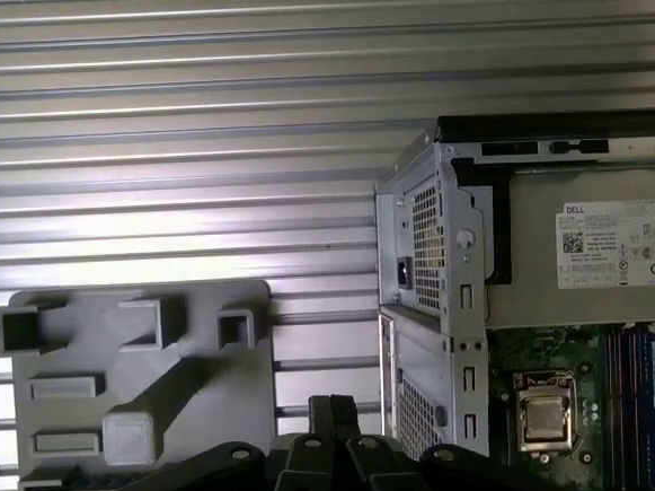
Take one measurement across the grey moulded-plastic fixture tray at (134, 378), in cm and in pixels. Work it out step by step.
Real size ≈ 21.5 cm
Opposite edges: (17, 408), (271, 369)
Apparent size = √((271 - 17)² + (408 - 369)²) = 257 px
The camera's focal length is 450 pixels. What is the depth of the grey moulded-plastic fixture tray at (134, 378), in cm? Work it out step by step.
Depth = focal length × real size / apparent size = 450 × 21.5 / 257 = 37.6 cm
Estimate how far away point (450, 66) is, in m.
0.368
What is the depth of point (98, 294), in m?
0.369
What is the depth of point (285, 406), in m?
0.377
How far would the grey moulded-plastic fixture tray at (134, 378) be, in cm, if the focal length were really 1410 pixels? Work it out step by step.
Depth = focal length × real size / apparent size = 1410 × 21.5 / 257 = 118.0 cm
